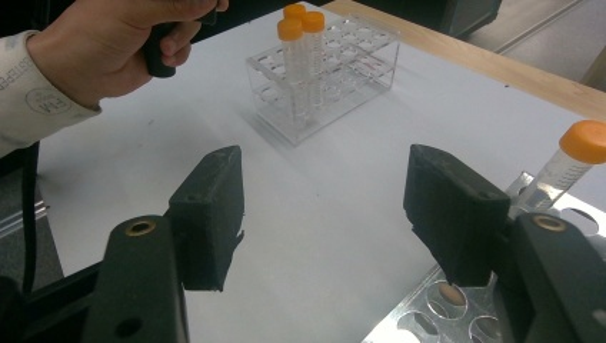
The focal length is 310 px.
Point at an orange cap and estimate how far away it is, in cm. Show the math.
Position in the image: (583, 139)
Edges: (583, 120), (583, 162)
Span in the image = 162 - 120 = 42 px
Real span ≈ 2.1 cm
Distance = focal length * real span / span in the image = 310 * 2.1 / 42 = 15.5 cm
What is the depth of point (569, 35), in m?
1.813
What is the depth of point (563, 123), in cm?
33.4
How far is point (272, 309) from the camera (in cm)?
22.9
